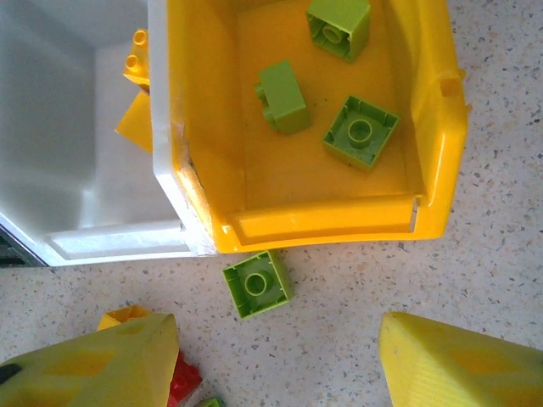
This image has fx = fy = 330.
Q: Compute the depth of the yellow-orange bin seen at <437, 127> in camera coordinates. Use a full sentence.
A: The range from the camera to the yellow-orange bin seen at <437, 127> is 12.8 cm.
Q: Compute the depth of the spot at pixel <374, 343> in camera coordinates. Use a full sentence.
A: The range from the camera to the spot at pixel <374, 343> is 19.4 cm.
Q: Compute the depth of the lone green lego seen at <258, 284> in camera coordinates. Use a full sentence.
A: The range from the camera to the lone green lego seen at <258, 284> is 19.6 cm.
Q: Compute the depth of the spot at pixel <164, 298> in camera coordinates. Use a full sentence.
A: The range from the camera to the spot at pixel <164, 298> is 23.0 cm.
Q: Compute the depth of the spot at pixel <375, 19> in camera coordinates. Use a full sentence.
A: The range from the camera to the spot at pixel <375, 19> is 20.9 cm.
Q: Compute the depth of the spot at pixel <448, 193> in camera coordinates. Use a full sentence.
A: The range from the camera to the spot at pixel <448, 193> is 14.3 cm.
Q: closer one? the spot at pixel <347, 216> / the spot at pixel <428, 140>
Use a full sentence.
A: Comparing how far the spot at pixel <347, 216> and the spot at pixel <428, 140> are from the camera, the nearer is the spot at pixel <428, 140>.
